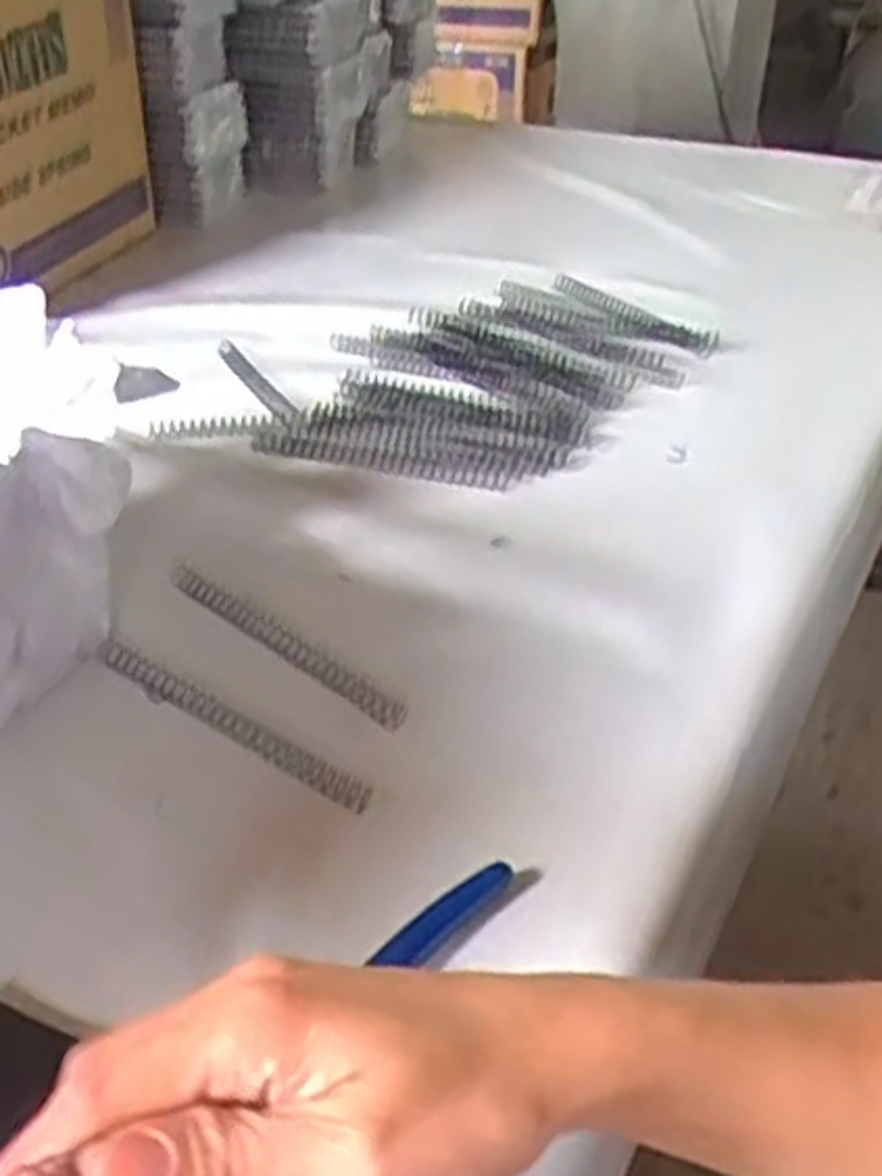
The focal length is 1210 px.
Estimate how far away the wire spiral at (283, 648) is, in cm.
58.9
